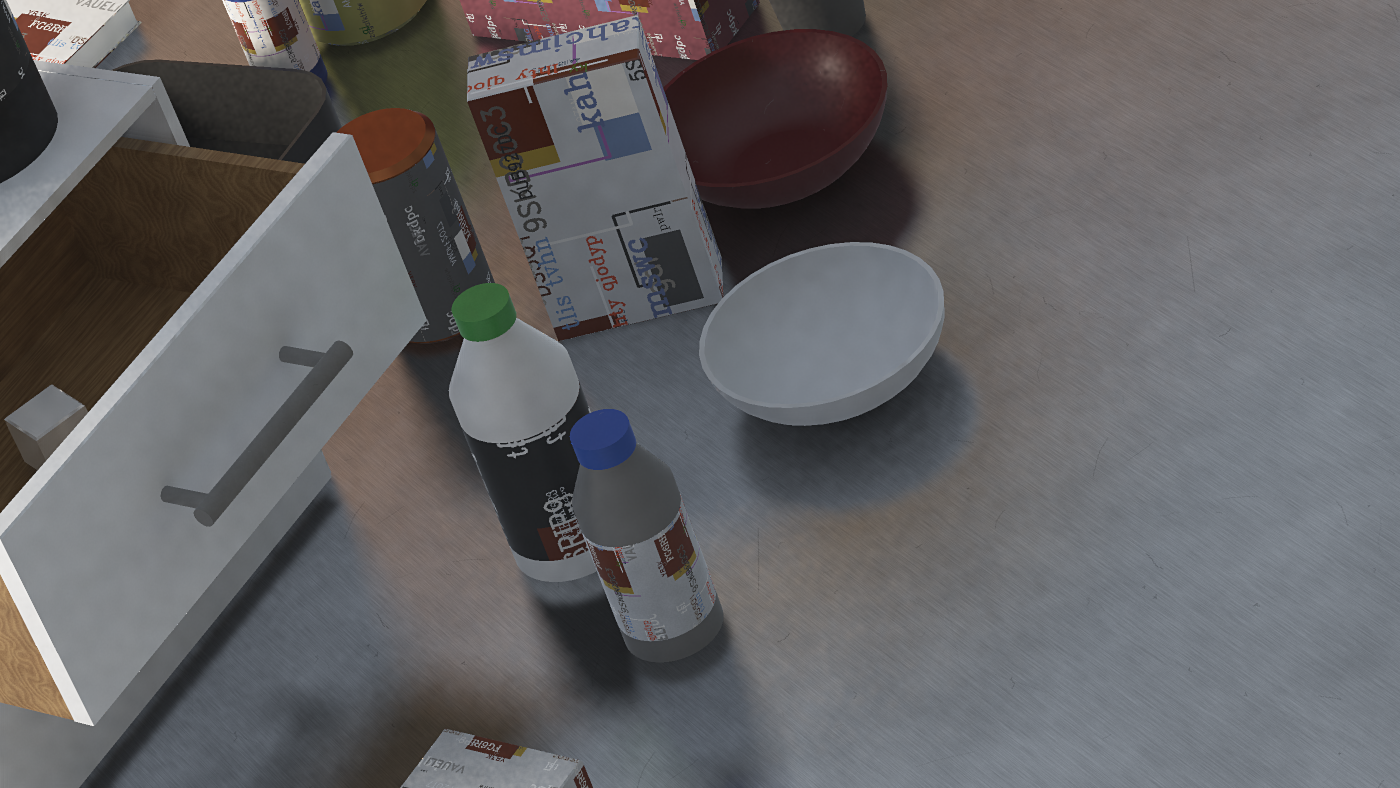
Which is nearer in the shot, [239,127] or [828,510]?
[828,510]

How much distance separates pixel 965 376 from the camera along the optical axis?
2293 mm

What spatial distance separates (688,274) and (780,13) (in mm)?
234

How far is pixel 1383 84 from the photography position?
2386 mm

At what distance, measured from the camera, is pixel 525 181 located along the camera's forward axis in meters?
2.342

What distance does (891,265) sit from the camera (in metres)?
2.335

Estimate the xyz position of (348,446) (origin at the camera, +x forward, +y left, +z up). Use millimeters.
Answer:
(2392, 192, -29)

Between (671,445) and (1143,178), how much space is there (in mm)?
301

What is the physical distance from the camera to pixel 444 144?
258.9 centimetres

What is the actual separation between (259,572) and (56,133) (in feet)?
0.904

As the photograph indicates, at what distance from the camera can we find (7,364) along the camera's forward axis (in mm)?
2279

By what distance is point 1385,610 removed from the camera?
2.075 meters

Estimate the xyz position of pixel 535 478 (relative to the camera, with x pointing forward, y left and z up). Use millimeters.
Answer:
(2211, 83, -43)

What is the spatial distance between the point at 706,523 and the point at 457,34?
52.8 centimetres

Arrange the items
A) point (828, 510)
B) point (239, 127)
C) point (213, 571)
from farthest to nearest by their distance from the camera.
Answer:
point (239, 127), point (828, 510), point (213, 571)

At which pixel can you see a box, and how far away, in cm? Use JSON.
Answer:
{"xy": [595, 178], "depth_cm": 234.2}

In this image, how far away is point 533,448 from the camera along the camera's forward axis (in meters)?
2.199

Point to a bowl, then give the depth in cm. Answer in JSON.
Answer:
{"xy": [824, 333], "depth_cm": 234.6}

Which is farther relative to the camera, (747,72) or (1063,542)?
(747,72)
